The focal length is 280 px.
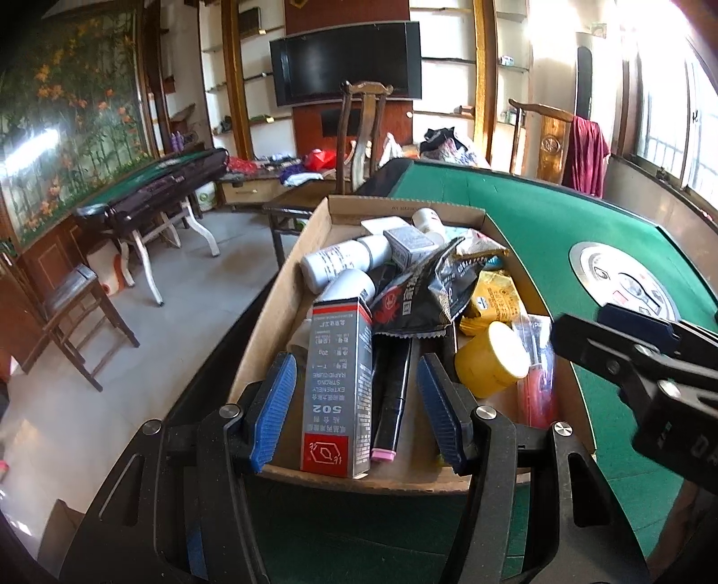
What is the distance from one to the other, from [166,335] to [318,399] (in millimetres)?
1523

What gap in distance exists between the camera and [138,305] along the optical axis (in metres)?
1.44

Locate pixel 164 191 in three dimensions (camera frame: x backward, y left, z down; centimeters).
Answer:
(-110.5, 98.4, -52.4)

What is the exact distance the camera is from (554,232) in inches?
13.98

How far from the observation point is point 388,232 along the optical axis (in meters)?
0.25

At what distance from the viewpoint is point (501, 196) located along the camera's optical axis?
18.41 inches

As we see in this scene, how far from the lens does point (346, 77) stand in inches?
66.62

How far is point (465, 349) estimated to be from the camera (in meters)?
0.16

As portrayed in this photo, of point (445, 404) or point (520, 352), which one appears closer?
point (445, 404)

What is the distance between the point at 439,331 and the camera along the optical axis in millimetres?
136

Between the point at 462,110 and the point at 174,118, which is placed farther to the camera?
the point at 174,118

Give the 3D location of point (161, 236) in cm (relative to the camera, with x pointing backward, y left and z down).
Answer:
(-211.9, 184.5, -54.5)

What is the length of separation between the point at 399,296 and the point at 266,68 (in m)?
2.79

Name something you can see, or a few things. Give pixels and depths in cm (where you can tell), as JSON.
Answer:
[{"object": "windows", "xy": [673, 135]}, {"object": "box", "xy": [314, 252]}, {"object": "TV", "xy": [346, 63], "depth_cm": 160.7}]

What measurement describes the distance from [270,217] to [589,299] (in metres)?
1.23

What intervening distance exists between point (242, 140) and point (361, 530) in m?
2.98

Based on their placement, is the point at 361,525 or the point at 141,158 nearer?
the point at 361,525

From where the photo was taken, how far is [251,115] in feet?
7.17
